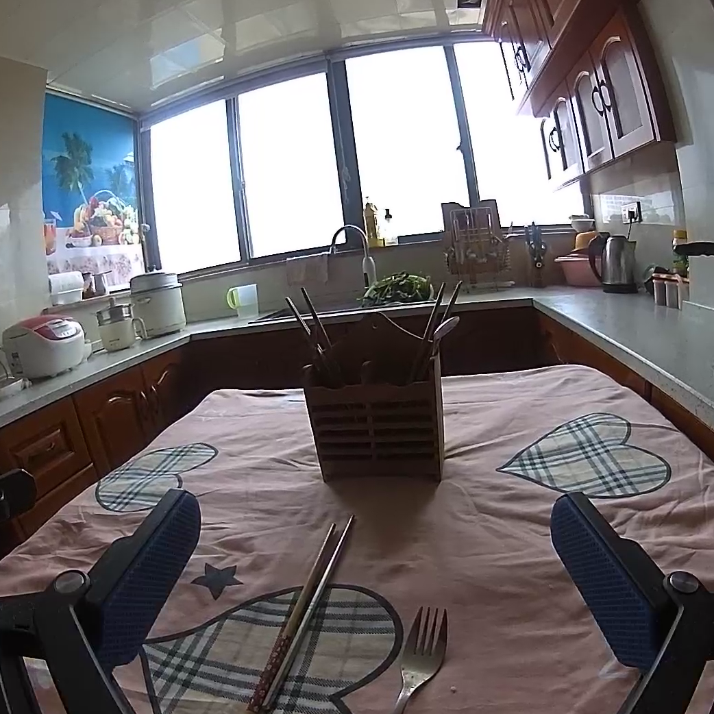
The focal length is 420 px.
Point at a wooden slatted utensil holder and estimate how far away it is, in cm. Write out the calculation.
Location: (369, 427)
Opposite edges: (315, 442), (442, 417)
Apparent size = sqrt((442 - 315)^2 + (442 - 417)^2) = 129 px
Physical size ≈ 14.5 cm
Depth = focal length * physical size / apparent size = 420 * 14.5 / 129 = 47.2 cm
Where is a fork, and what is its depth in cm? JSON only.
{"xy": [423, 656], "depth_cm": 22.7}
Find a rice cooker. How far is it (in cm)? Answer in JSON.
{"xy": [156, 291], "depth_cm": 172.9}
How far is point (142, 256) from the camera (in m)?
2.316
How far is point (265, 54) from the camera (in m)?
1.844
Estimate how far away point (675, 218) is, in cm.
112.6
